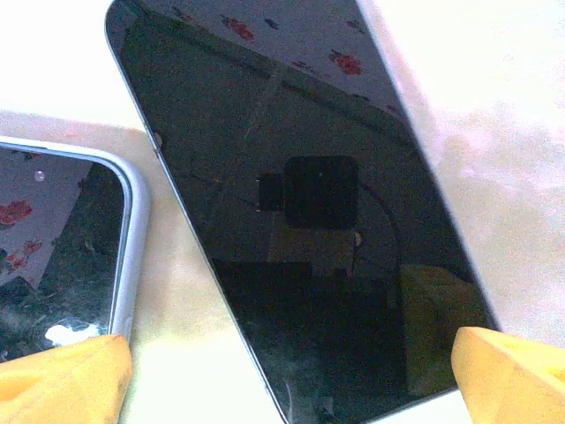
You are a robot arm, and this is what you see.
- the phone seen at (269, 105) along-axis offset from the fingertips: 3.4 centimeters.
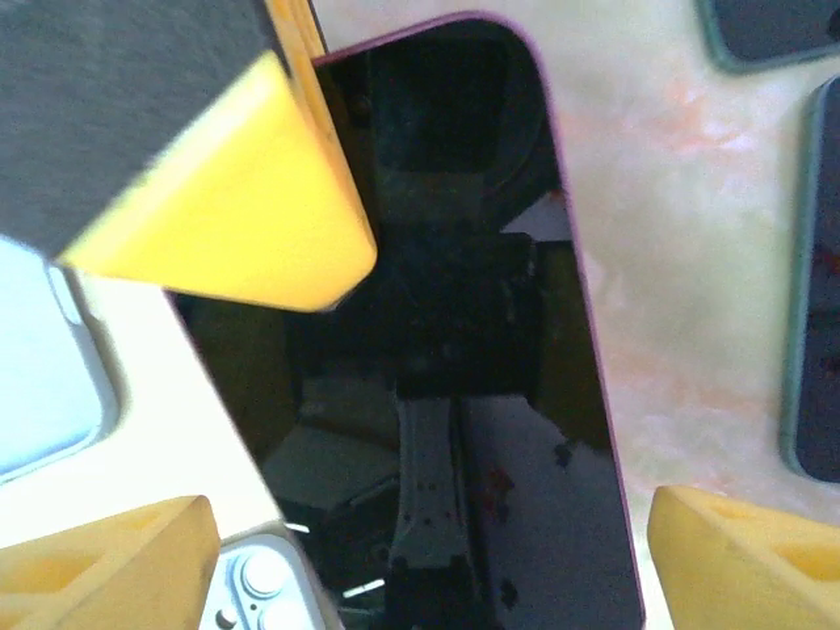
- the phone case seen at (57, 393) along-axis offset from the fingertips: 8.5 centimeters.
